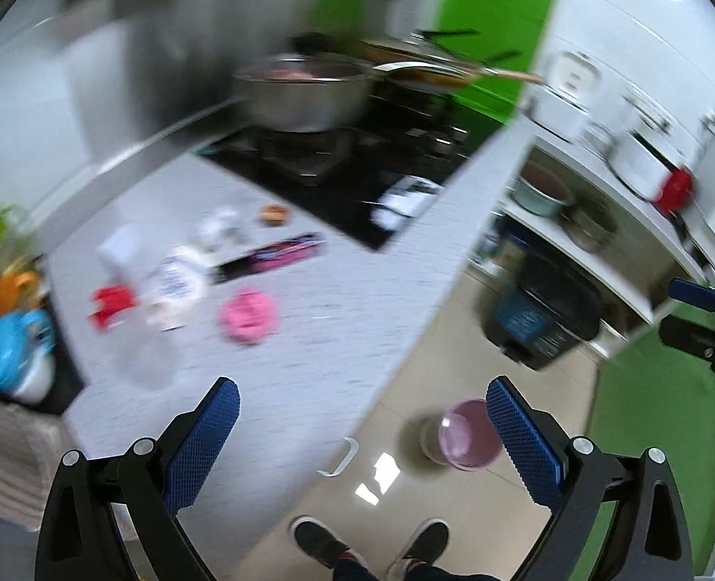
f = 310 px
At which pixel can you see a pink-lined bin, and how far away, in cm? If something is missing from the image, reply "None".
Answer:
(467,432), 87.2cm
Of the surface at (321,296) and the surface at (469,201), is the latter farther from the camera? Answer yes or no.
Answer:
Yes
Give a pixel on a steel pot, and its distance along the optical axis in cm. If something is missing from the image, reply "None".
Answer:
(305,96), 34.0cm
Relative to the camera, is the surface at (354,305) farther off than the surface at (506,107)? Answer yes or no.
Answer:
No
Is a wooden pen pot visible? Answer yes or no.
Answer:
No
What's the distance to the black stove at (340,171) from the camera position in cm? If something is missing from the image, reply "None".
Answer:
44.8cm
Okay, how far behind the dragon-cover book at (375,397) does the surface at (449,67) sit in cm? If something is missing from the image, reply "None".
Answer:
None
